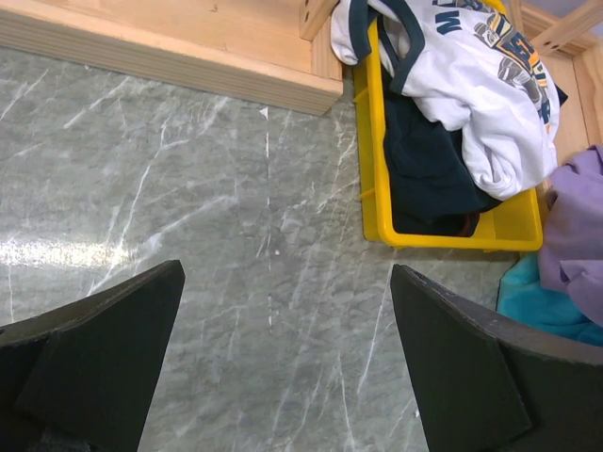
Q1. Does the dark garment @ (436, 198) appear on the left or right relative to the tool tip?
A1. Right.

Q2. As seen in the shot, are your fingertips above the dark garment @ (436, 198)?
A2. No.

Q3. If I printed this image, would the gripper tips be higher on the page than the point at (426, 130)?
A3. No.

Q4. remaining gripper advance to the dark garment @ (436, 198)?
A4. 0.191 metres.

